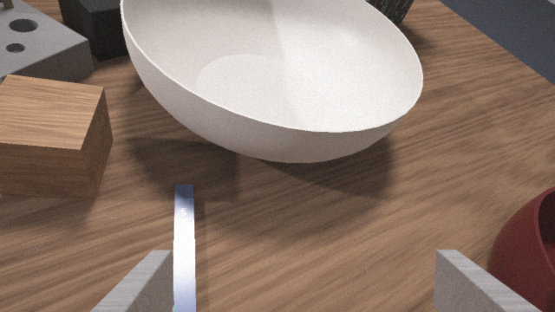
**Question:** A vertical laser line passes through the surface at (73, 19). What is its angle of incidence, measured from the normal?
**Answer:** Around 90°

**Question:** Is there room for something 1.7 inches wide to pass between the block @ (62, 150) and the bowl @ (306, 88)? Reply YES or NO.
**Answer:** NO

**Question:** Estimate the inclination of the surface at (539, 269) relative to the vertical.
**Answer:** Around 1°

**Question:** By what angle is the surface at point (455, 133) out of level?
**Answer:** Around 0°

